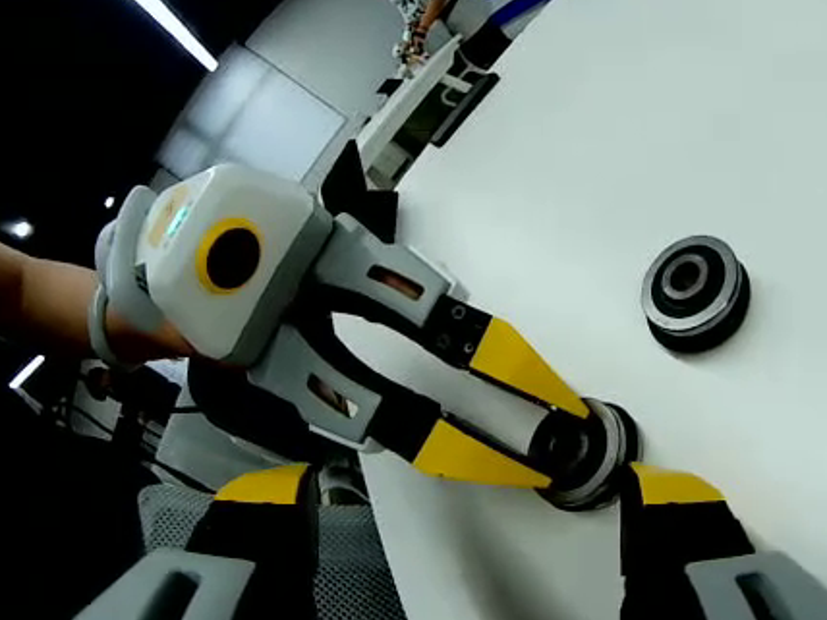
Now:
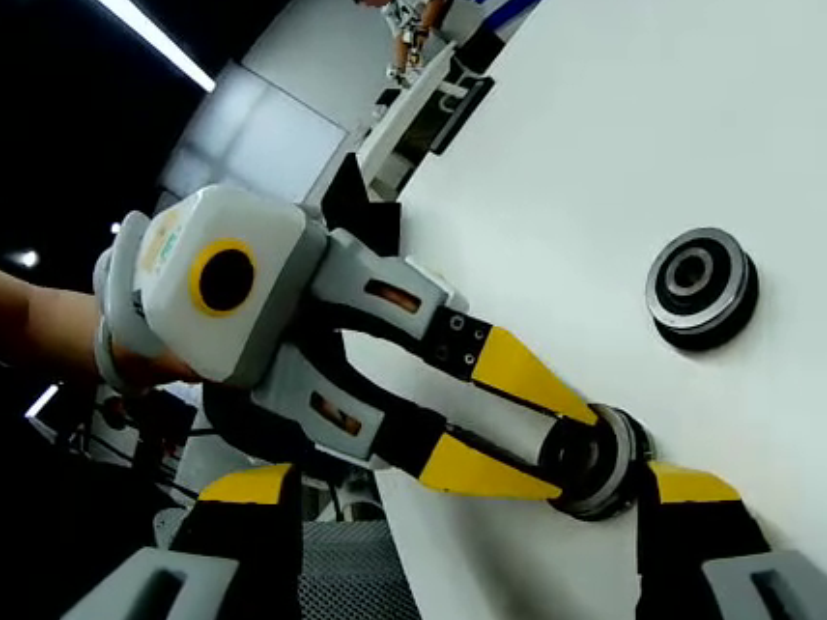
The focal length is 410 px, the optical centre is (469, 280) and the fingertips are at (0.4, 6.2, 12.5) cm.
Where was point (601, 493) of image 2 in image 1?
[589, 485]
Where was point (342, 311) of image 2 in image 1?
[344, 295]
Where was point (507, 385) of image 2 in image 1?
[503, 375]
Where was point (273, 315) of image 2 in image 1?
[275, 296]
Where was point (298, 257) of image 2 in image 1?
[304, 240]
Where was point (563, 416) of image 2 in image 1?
[556, 407]
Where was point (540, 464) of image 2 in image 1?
[530, 453]
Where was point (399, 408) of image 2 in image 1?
[395, 393]
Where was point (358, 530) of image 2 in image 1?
[340, 514]
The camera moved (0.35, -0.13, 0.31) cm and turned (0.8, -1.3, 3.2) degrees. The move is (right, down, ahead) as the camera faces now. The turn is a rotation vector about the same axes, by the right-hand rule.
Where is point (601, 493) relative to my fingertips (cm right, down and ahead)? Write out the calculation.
Same point in image 1: (589, 485)
Lens distortion: too large to triangulate
Depth by eye: about 11.4 cm
Right of the camera: about 4.2 cm
Down from the camera: about 6.9 cm
Offset = (right, down, depth) - fingertips = (4.2, 6.9, 11.4) - (0.4, 6.2, 12.5) = (3.8, 0.7, -1.1) cm
Would the fingertips close on that exact spot? maybe
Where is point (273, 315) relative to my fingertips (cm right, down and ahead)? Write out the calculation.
Same point in image 1: (275, 296)
Lens distortion: too large to triangulate
Depth by eye: about 14.5 cm
Right of the camera: about -7.6 cm
Down from the camera: about 1.4 cm
Offset = (right, down, depth) - fingertips = (-7.6, 1.4, 14.5) - (0.4, 6.2, 12.5) = (-8.0, -4.8, 2.0) cm
Would the fingertips close on that exact spot? no
